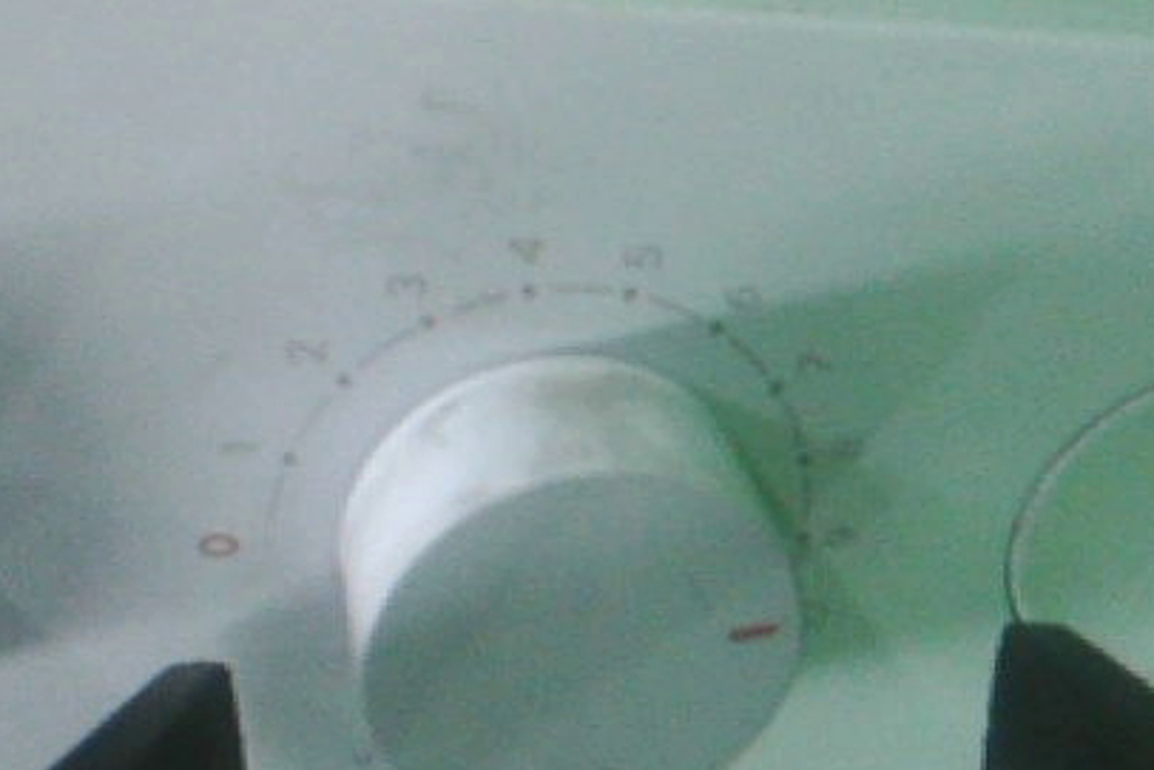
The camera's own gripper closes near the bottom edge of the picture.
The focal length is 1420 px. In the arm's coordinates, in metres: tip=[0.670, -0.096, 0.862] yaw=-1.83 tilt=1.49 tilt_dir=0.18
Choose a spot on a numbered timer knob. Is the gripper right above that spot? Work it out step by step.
Numbered timer knob: at (567, 583)
Spot straight below the gripper: (583, 747)
Offset right in the image ≈ 0.019 m
Offset up in the image ≈ 0.003 m
Image right, in the arm's axes = (cos(yaw), sin(yaw)) = (cos(-1.83), sin(-1.83)) = (-0.256, -0.967)
Image up, in the arm's axes = (-sin(yaw), cos(yaw)) = (0.967, -0.256)
Move = offset right × image right + offset up × image up = 0.019 × (-0.256, -0.967) + 0.003 × (0.967, -0.256) = (-0.002, -0.019) m
Goal = tip + move = (0.670, -0.096) + (-0.002, -0.019) = (0.668, -0.115) m
Distance to move = √((-0.002)² + (-0.019)²) = 0.019 m
Lined up (within 0.02 m)? 0.019 < 0.02, so yes
